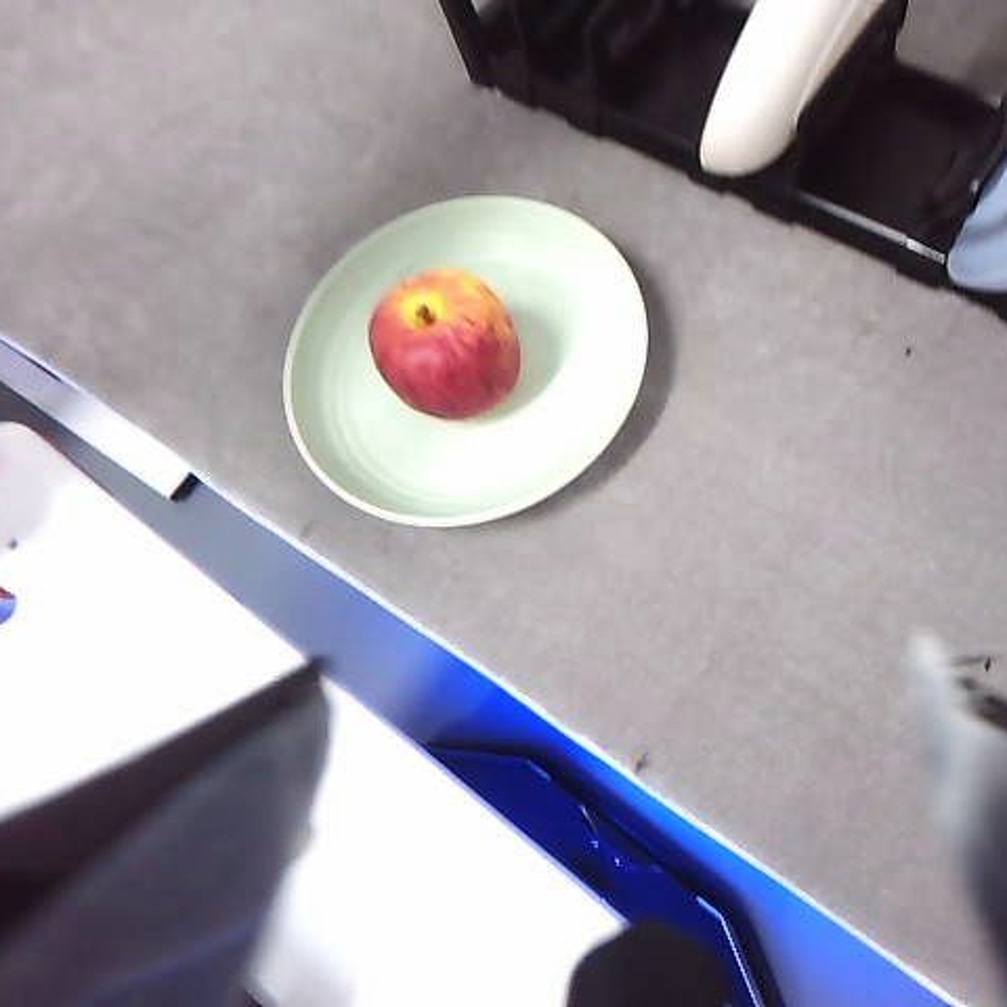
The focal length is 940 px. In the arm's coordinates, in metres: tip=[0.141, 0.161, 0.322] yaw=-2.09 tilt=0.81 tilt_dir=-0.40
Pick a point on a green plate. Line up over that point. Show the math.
Green plate: pixel (408, 466)
Spot straight below the gripper: (714, 853)
Error right in the picture ≈ -0.156 m
Error up in the picture ≈ 0.193 m
Picture right, in the arm's axes = (cos(yaw), sin(yaw)) = (cos(-2.09), sin(-2.09)) = (-0.496, -0.868)
Picture up, in the arm's axes = (-sin(yaw), cos(yaw)) = (0.868, -0.496)
Move = error right × picture right + error up × picture up = -0.156 × (-0.496, -0.868) + 0.193 × (0.868, -0.496) = (0.245, 0.040) m
New position = tip + move = (0.141, 0.161) + (0.245, 0.040) = (0.386, 0.201) m
Length of the move = √(0.245² + 0.040²) = 0.248 m
Lined up already (within 0.02 m)? 0.248 ≥ 0.02, so no
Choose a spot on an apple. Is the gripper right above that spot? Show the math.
Apple: pixel (439, 330)
Spot straight below the gripper: (714, 853)
Error right in the picture ≈ -0.122 m
Error up in the picture ≈ 0.232 m
Picture right, in the arm's axes = (cos(yaw), sin(yaw)) = (cos(-2.09), sin(-2.09)) = (-0.496, -0.868)
Picture up, in the arm's axes = (-sin(yaw), cos(yaw)) = (0.868, -0.496)
Move = error right × picture right + error up × picture up = -0.122 × (-0.496, -0.868) + 0.232 × (0.868, -0.496) = (0.262, -0.009) m
New position = tip + move = (0.141, 0.161) + (0.262, -0.009) = (0.403, 0.152) m
Length of the move = √(0.262² + (-0.009)²) = 0.262 m
Lined up (within 0.02 m)? 0.262 ≥ 0.02, so no
